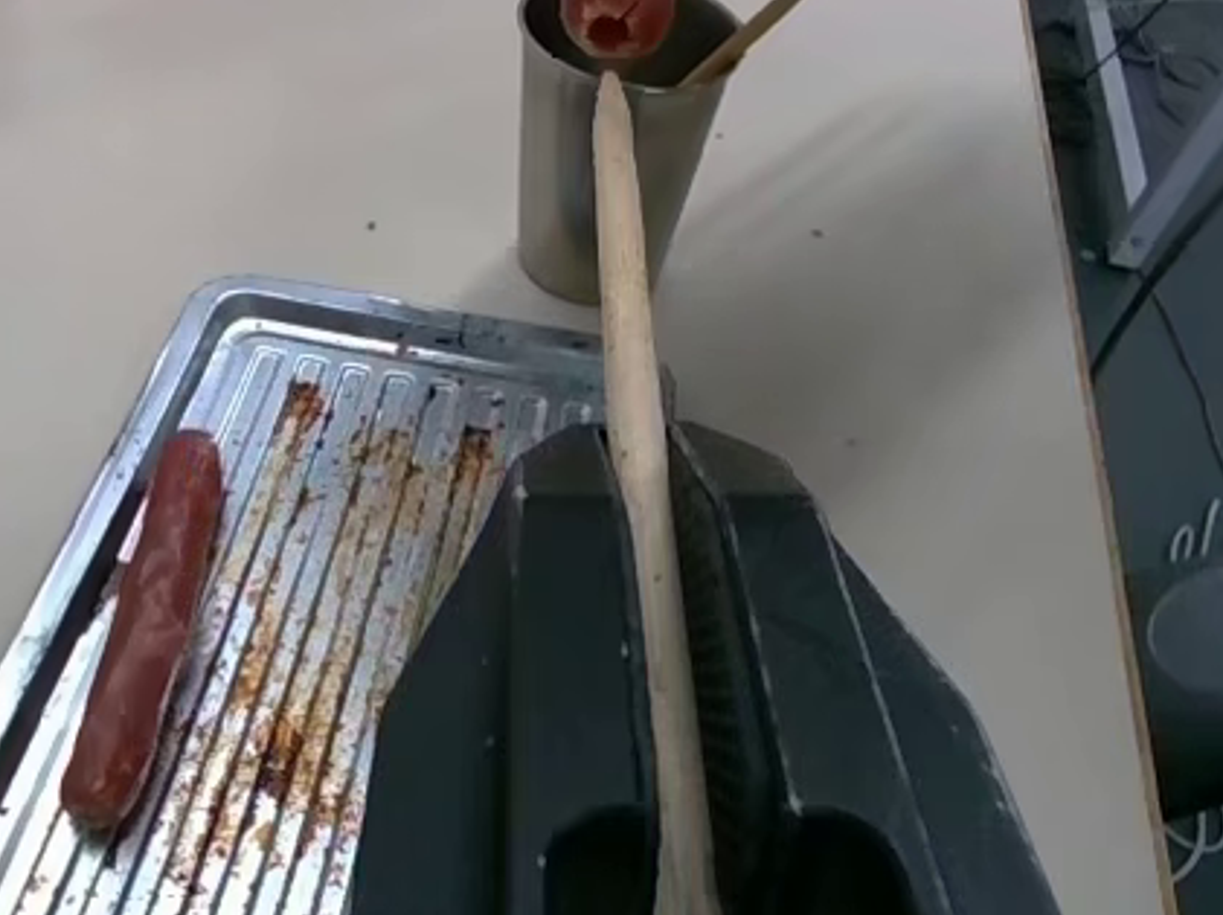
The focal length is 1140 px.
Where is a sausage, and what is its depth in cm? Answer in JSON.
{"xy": [161, 585], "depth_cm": 25.5}
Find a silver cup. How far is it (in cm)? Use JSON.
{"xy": [672, 114], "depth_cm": 29.8}
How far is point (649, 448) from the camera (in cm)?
9.1
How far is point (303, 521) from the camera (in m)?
0.279
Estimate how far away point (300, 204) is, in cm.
36.7
